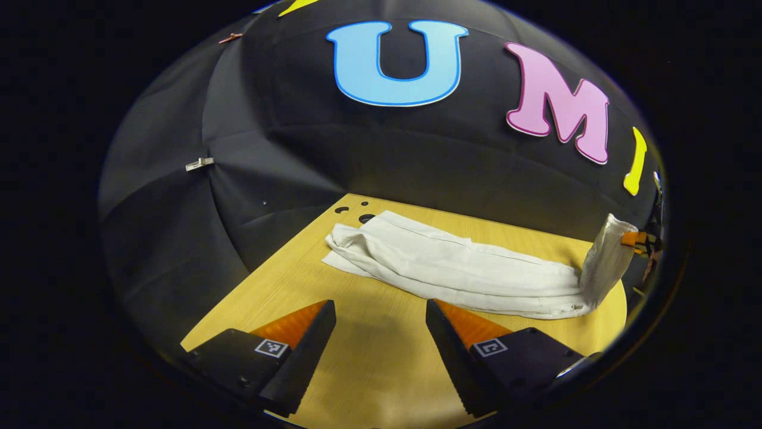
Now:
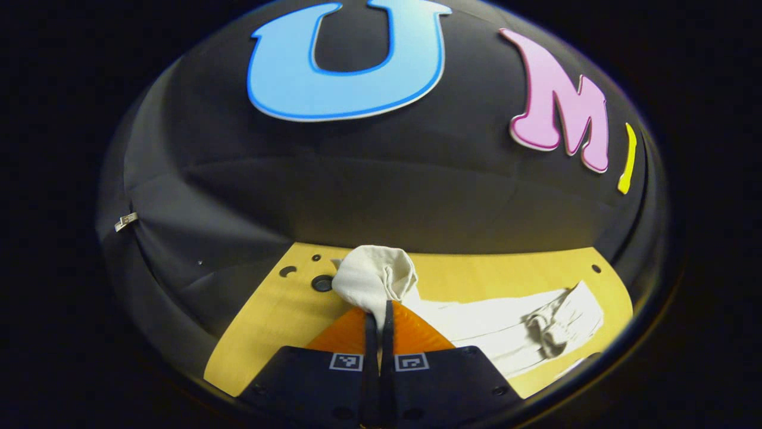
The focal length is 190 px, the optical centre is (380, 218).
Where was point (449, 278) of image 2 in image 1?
[462, 229]
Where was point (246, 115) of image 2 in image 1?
[329, 95]
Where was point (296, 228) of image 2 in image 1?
[351, 182]
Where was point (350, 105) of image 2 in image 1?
[403, 99]
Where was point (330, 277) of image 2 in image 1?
[373, 215]
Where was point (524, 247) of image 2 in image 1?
[529, 220]
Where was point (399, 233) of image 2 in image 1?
[428, 192]
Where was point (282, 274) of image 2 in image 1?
[337, 211]
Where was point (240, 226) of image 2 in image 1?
[309, 175]
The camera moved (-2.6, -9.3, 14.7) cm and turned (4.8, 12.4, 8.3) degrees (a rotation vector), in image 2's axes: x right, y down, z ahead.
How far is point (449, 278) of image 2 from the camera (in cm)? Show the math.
Same point in image 1: (462, 229)
Lens distortion: too large to triangulate
Depth by eye ~ 36.4 cm
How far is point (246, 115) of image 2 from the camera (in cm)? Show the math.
Same point in image 1: (329, 95)
Lens distortion: too large to triangulate
Depth by eye ~ 19.7 cm
